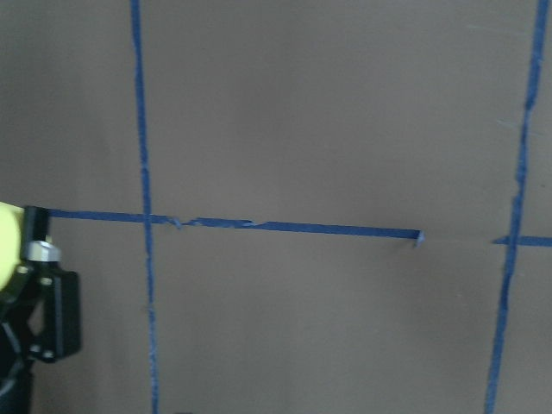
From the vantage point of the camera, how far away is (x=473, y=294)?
0.425m

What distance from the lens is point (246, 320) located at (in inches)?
18.40

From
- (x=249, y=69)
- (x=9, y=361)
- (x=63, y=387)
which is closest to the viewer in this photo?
(x=9, y=361)

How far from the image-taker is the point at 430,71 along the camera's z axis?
393mm

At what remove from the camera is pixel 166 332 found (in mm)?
485

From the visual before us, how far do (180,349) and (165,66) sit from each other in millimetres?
331

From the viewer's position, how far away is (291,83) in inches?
16.32

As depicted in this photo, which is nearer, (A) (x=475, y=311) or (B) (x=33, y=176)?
(A) (x=475, y=311)

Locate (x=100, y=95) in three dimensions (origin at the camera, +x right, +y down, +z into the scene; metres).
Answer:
(-0.198, -0.124, 0.446)

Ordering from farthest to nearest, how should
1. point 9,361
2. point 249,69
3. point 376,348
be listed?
1. point 376,348
2. point 249,69
3. point 9,361

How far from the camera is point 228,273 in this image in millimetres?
460

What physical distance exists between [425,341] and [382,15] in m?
0.346

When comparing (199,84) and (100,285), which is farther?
(100,285)

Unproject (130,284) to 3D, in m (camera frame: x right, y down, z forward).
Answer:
(-0.177, 0.095, 0.481)

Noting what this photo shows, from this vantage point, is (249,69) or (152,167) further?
(152,167)

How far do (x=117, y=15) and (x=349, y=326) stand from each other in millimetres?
426

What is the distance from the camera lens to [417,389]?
452mm

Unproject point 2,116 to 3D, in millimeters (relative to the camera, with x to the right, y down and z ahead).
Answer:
(-324, -105, 468)

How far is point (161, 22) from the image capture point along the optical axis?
0.423 meters

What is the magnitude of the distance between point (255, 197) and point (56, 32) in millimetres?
287

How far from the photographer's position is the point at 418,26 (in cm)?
38.8

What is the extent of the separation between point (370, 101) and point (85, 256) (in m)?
0.375

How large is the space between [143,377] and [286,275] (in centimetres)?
23.1
